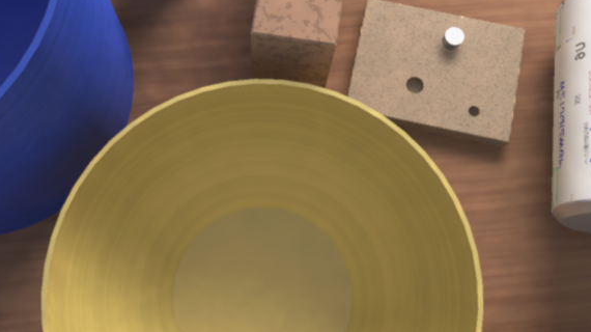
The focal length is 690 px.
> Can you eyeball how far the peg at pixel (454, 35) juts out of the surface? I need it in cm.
0.7
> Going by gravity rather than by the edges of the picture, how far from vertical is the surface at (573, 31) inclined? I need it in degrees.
16
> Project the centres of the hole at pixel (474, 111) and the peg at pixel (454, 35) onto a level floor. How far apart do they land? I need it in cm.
3.9
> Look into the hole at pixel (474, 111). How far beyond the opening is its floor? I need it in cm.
0.4
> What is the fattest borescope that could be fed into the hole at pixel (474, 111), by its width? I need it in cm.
0.6
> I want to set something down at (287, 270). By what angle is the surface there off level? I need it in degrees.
0
